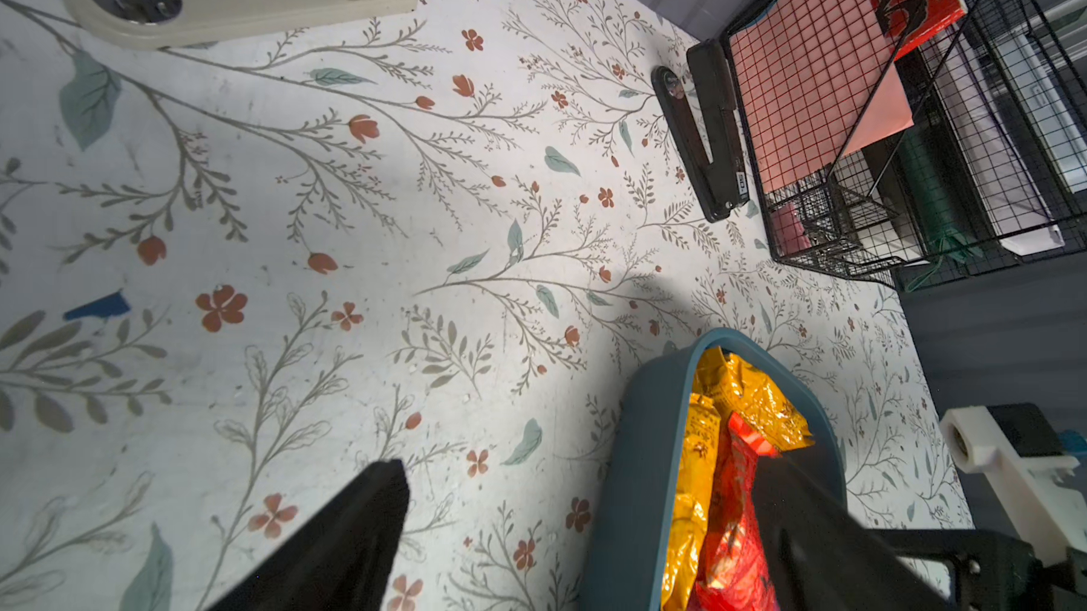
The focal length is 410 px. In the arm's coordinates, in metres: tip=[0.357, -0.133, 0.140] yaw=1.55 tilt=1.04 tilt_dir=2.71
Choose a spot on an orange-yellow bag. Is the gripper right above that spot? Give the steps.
Orange-yellow bag: pixel (701, 434)
Going straight down, the gripper lands at: (423, 468)
Offset right in the picture ~ 0.128 m
Offset up in the picture ~ 0.014 m
Picture right, in the arm's axes = (cos(yaw), sin(yaw)) = (cos(1.55), sin(1.55)) = (0.021, 1.000)
Picture up, in the arm's axes = (-sin(yaw), cos(yaw)) = (-1.000, 0.021)
Move = offset right * picture right + offset up * picture up = 0.128 * (0.021, 1.000) + 0.014 * (-1.000, 0.021) = (-0.011, 0.128) m
Target = tip + move = (0.357, -0.133) + (-0.011, 0.128) = (0.346, -0.005) m
Distance to move = sqrt((-0.011)**2 + 0.128**2) = 0.128 m
Lined up (within 0.02 m)? 0.128 >= 0.02, so no
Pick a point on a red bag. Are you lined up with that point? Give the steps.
Red bag: pixel (734, 588)
Going straight down, the gripper lands at: (423, 468)
Offset right in the picture ~ 0.140 m
Offset up in the picture ~ -0.050 m
Picture right, in the arm's axes = (cos(yaw), sin(yaw)) = (cos(1.55), sin(1.55)) = (0.021, 1.000)
Picture up, in the arm's axes = (-sin(yaw), cos(yaw)) = (-1.000, 0.021)
Move = offset right * picture right + offset up * picture up = 0.140 * (0.021, 1.000) + (-0.050) * (-1.000, 0.021) = (0.053, 0.139) m
Target = tip + move = (0.357, -0.133) + (0.053, 0.139) = (0.410, 0.006) m
Distance to move = sqrt(0.053**2 + 0.139**2) = 0.149 m
Lined up (within 0.02 m)? 0.149 >= 0.02, so no
